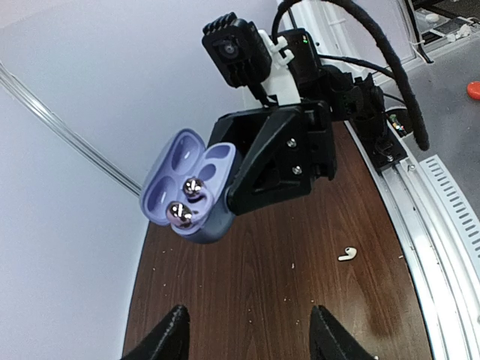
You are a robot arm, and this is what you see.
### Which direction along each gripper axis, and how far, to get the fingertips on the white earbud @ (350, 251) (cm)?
right 16.0, down 15.6, forward 23.2

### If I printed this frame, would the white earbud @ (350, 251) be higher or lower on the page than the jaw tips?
higher

